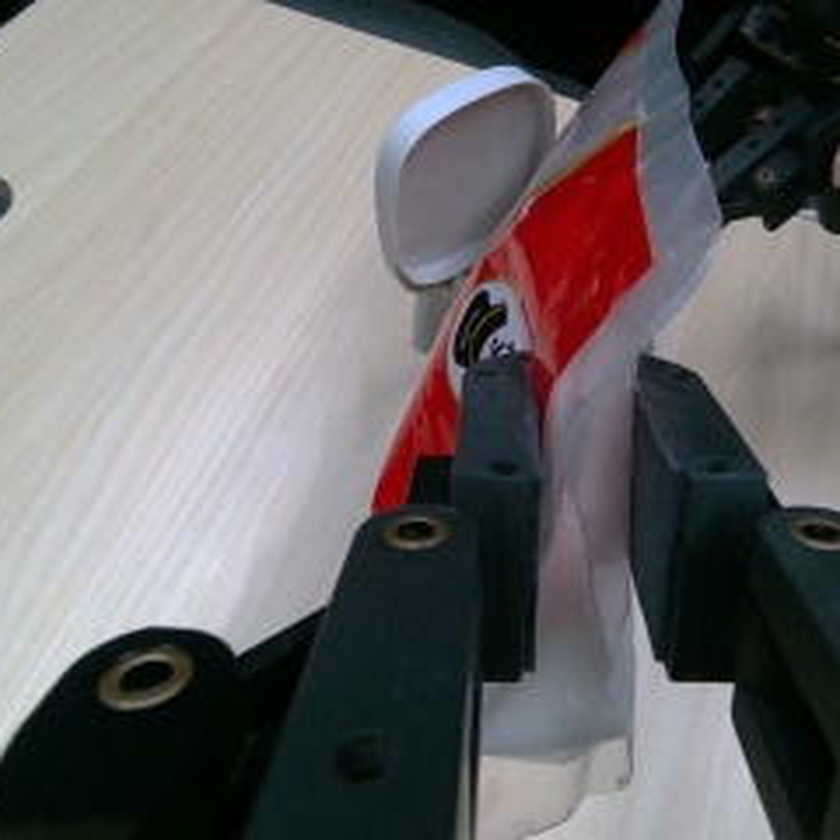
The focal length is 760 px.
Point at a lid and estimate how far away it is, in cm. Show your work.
Pixel: (467, 145)
Edge pixels: (389, 263), (517, 67)
Size in the image = √((517 − 389)² + (263 − 67)²) = 234 px
Physical size ≈ 8.0 cm
Distance from the camera = focal length × physical size ÷ size in the image = 760 × 8.0 ÷ 234 = 26.0 cm
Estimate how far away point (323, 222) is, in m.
0.448
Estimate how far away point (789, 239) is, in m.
0.484
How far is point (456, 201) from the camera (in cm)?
28.5
